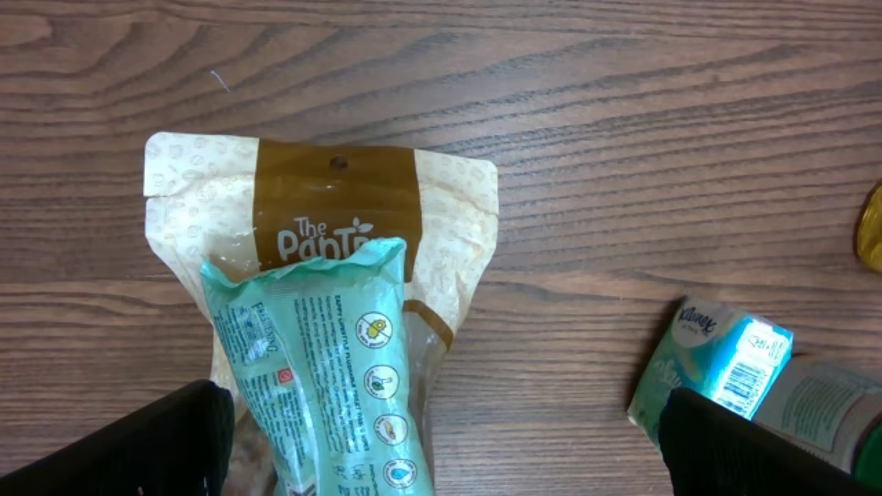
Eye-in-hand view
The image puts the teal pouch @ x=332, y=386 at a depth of 160 millimeters.
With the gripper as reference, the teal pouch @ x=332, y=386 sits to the left.
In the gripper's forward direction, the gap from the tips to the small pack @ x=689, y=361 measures 93 millimeters.
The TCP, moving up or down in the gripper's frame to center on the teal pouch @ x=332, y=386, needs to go 43 millimeters down.
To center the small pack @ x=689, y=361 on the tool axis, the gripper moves 116 millimeters right and 67 millimeters down.
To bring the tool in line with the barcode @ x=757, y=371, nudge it right.
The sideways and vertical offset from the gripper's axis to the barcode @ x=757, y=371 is 136 millimeters right and 59 millimeters down.
